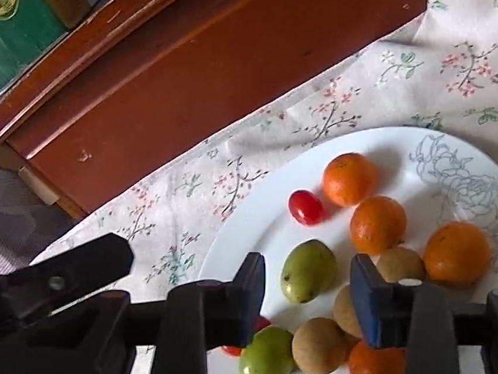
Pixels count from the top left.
Q: To have a horizontal scan of the image reach the green fruit located at (310, 268) before the small orange located at (457, 255), should it begin at the left or right edge?
A: left
Q: Splitting the image with a vertical line between the small orange located at (457, 255) and the green fruit located at (310, 268), is the small orange located at (457, 255) in the left or right part?
A: right
